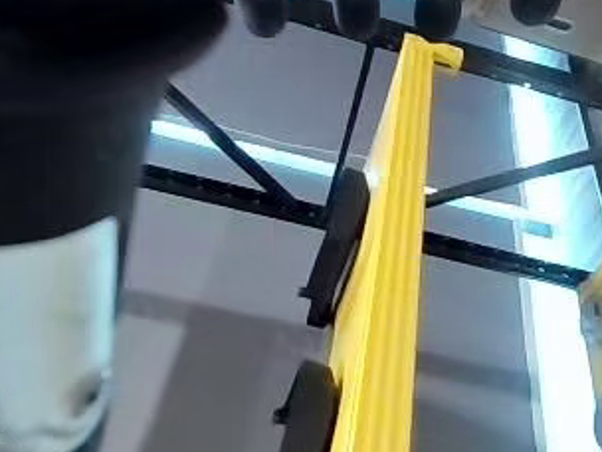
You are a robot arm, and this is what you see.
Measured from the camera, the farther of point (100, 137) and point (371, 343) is point (371, 343).
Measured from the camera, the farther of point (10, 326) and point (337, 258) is point (337, 258).
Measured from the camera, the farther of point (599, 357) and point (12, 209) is point (599, 357).
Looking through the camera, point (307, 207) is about 112 cm away.
